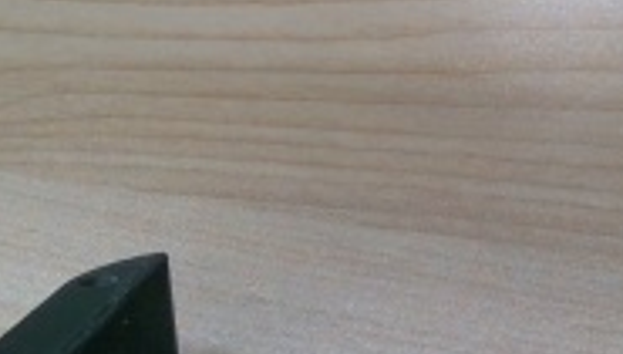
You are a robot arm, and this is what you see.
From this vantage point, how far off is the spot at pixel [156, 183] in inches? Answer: It's 4.9 inches away.
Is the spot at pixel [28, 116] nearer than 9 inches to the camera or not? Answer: yes
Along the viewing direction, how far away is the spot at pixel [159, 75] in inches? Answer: Close to 5.4 inches.
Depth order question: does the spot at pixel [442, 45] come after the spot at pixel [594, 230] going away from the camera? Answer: yes
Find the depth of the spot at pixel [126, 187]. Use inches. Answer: It's about 4.9 inches away.
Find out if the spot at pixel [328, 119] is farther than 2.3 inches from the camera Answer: yes
